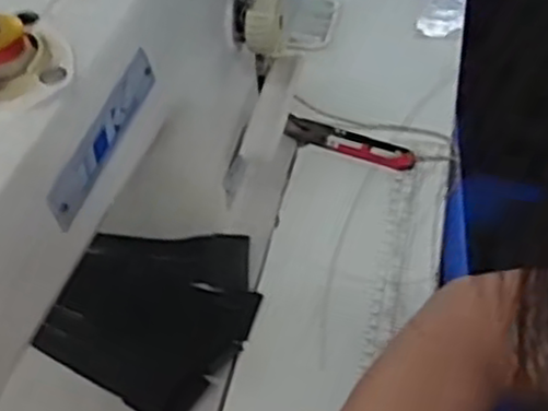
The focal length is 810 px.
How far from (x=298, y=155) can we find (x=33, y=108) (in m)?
0.317

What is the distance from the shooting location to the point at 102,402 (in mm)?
468

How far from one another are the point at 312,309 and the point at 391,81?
24.4 centimetres

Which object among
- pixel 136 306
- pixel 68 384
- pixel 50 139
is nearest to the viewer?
pixel 50 139

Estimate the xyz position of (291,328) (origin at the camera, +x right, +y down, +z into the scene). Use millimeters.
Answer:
(11, 77, 508)

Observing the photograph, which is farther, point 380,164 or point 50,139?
point 380,164

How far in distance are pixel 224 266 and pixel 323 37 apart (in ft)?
0.917

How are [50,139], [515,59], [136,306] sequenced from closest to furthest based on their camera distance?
[50,139] < [136,306] < [515,59]

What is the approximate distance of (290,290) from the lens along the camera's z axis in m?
0.524

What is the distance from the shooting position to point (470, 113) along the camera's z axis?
89.8 centimetres

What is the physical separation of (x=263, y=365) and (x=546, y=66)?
551 mm

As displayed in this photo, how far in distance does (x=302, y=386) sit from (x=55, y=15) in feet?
0.842

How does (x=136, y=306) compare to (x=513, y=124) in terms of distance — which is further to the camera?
(x=513, y=124)

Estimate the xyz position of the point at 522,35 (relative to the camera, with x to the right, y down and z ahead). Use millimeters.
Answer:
(268, -184, 880)

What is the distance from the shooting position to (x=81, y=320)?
51.4 centimetres

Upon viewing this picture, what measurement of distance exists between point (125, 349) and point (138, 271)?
0.054 metres

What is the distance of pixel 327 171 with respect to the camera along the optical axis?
1.995 feet

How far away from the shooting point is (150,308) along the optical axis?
52.6 cm

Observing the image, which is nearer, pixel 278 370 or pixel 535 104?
pixel 278 370

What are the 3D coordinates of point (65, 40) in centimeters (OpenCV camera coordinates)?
(-9.1, -7.2, 35.1)

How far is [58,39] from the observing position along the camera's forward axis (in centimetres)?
35.1

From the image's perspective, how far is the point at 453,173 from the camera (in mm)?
602

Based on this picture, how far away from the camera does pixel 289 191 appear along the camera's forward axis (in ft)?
1.960
